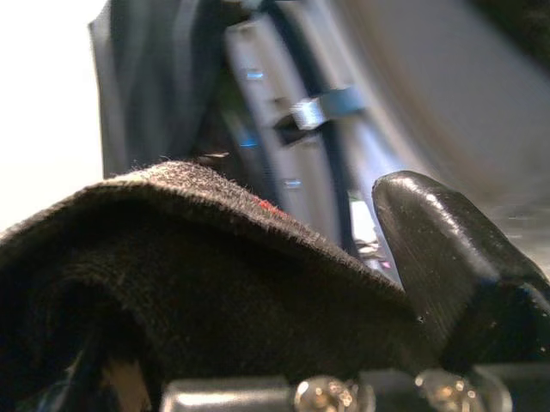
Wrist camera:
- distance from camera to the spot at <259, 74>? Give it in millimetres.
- 232 millimetres.
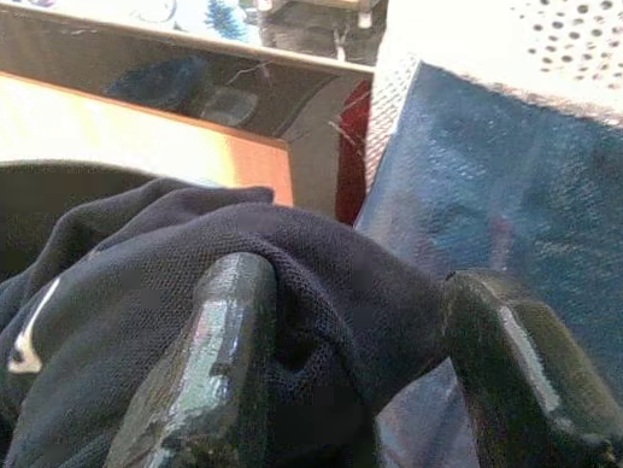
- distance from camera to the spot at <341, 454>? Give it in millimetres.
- 103 millimetres.
